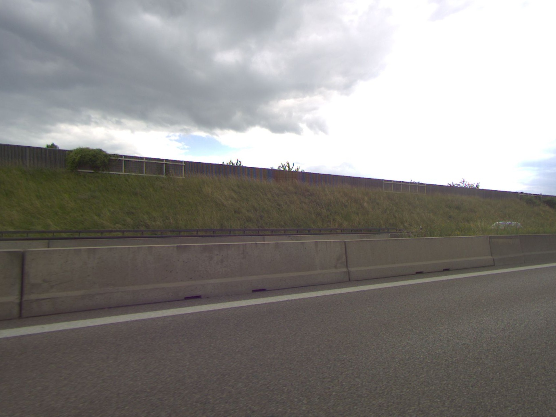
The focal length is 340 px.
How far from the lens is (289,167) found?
149 feet

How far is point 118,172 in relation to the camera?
33.6m

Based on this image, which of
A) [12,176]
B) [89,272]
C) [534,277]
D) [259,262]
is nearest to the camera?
[89,272]

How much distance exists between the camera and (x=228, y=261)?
6.34 meters

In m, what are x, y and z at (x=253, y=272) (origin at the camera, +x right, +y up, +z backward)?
(-0.48, -1.17, -6.53)

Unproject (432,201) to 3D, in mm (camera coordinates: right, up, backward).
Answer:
(25037, 1170, -55925)

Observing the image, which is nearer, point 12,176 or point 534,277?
point 534,277

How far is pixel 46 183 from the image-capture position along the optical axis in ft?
94.8

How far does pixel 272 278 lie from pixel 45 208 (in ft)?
87.6

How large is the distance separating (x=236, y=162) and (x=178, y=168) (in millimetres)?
13181

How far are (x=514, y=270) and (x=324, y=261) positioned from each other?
229 inches

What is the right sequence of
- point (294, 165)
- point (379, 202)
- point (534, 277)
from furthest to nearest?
point (294, 165), point (379, 202), point (534, 277)

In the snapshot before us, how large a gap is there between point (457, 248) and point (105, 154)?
32.9 m

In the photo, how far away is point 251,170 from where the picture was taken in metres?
42.5

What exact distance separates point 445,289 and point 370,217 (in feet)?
121

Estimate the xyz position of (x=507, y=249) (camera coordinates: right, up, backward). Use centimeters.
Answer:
(766, -131, -1158)

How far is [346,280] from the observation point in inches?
297

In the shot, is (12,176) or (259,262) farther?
(12,176)

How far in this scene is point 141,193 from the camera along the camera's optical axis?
105ft

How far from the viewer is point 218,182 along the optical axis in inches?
1497

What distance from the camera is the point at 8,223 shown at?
78.2ft

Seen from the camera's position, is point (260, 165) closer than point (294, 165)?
Yes

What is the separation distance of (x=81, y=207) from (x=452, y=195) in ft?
192
